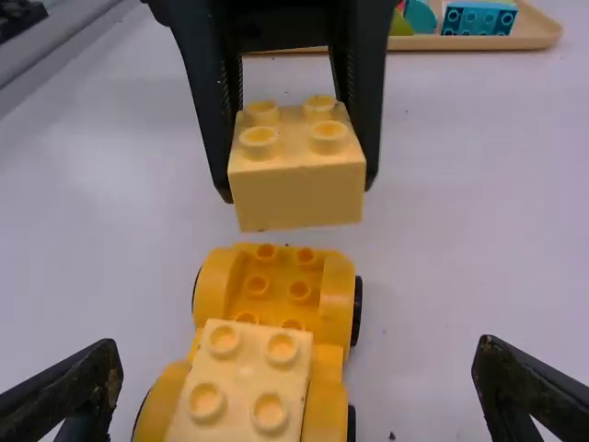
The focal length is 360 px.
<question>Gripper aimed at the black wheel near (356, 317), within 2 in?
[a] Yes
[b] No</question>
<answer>[a] Yes</answer>
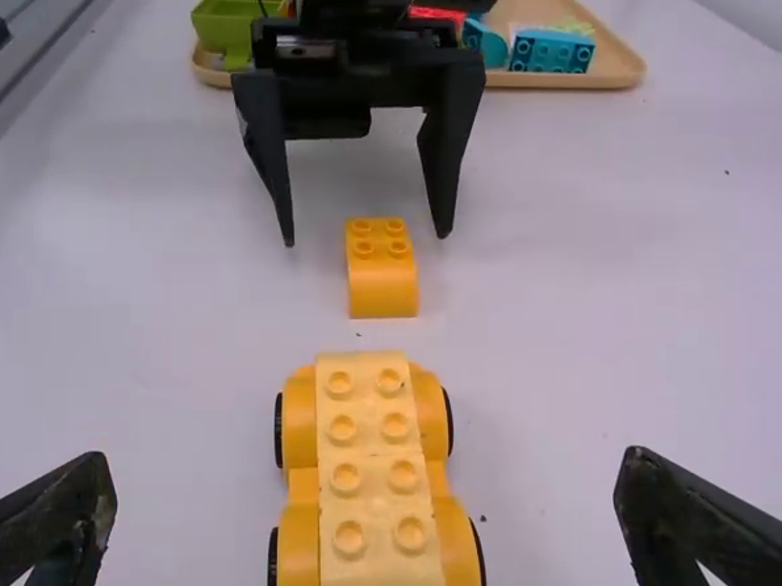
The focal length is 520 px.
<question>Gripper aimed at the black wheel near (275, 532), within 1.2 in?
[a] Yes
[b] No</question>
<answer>[b] No</answer>
